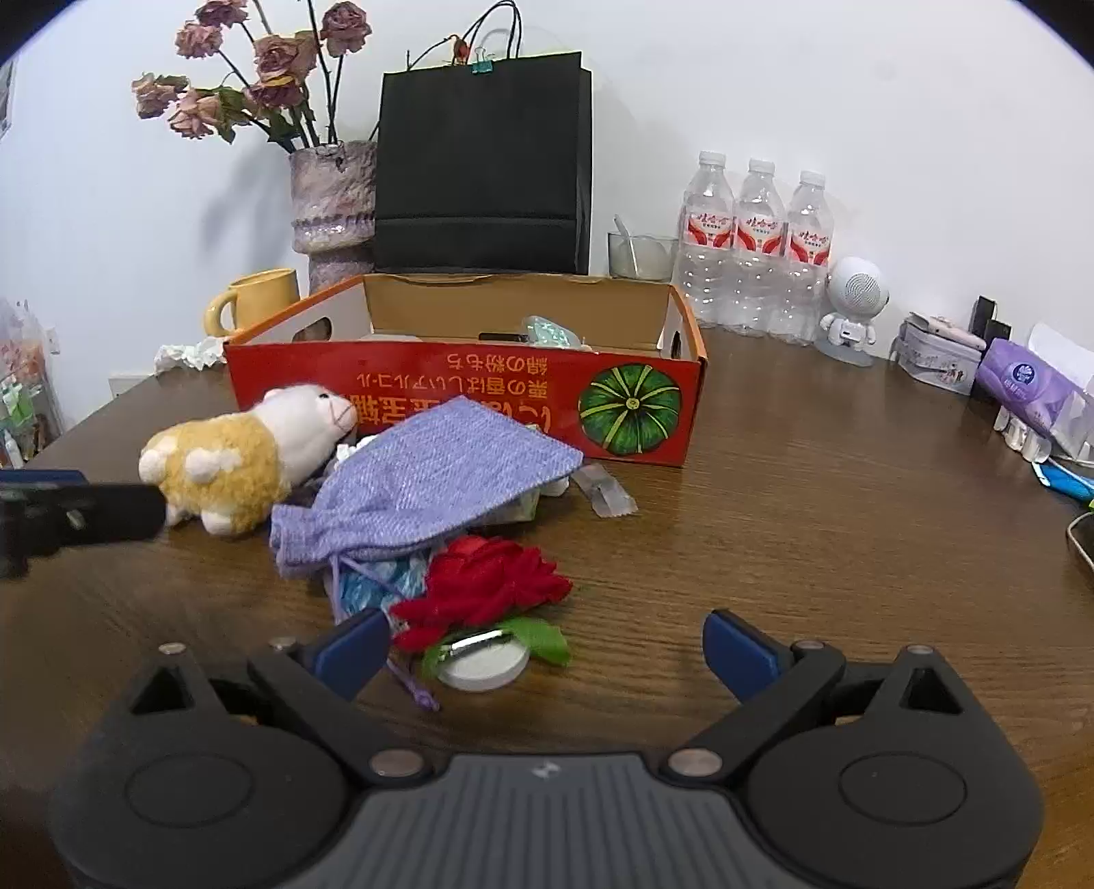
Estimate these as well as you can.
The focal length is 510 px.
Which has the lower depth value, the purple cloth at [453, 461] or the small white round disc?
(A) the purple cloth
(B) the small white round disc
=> B
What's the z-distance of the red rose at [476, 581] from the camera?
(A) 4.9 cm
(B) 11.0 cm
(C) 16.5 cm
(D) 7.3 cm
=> C
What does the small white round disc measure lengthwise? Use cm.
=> 3.3 cm.
